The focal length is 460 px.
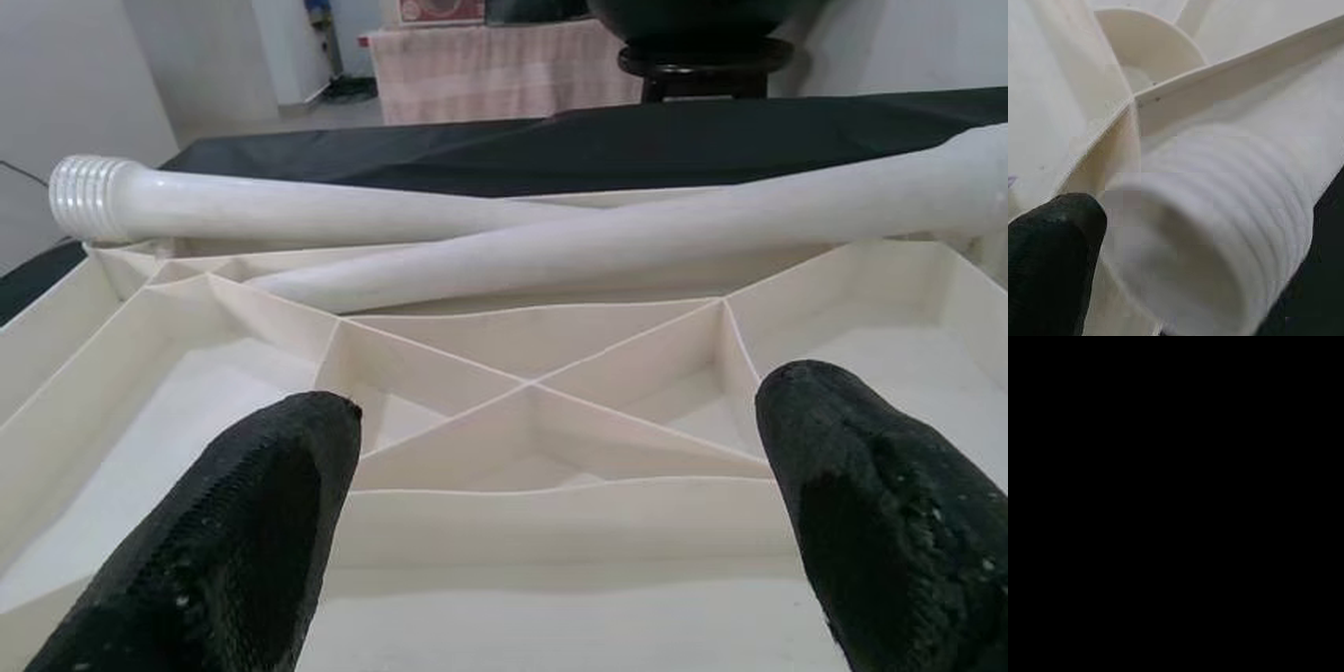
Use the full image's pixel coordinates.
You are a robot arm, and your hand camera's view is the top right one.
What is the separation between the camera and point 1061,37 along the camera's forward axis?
12.6 cm

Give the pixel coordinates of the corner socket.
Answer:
(1135, 47)

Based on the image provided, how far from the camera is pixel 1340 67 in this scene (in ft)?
0.546

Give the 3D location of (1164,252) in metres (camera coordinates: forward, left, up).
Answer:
(0.099, 0.002, -0.018)

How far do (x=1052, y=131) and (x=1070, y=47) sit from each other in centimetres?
2.5

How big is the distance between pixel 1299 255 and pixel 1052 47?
0.082 meters

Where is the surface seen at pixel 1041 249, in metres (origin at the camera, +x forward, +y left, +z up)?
(0.077, 0.021, -0.013)

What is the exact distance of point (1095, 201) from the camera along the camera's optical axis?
0.096m

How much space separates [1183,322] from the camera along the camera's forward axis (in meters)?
0.103

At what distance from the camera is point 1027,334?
6.7 centimetres

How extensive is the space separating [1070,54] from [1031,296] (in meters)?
0.074

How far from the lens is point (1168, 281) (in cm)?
10.2

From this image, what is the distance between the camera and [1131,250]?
0.105 metres

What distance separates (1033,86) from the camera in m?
0.119
